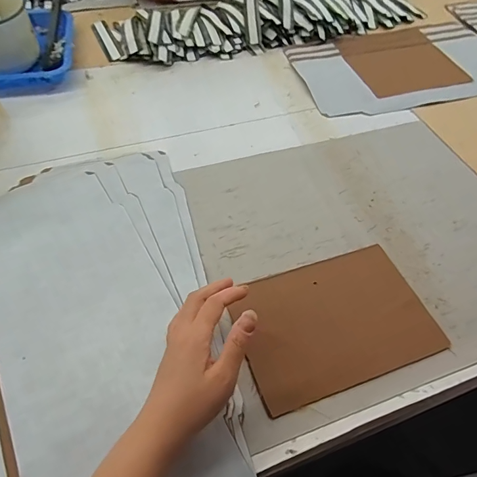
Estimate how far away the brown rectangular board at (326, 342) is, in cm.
41.0
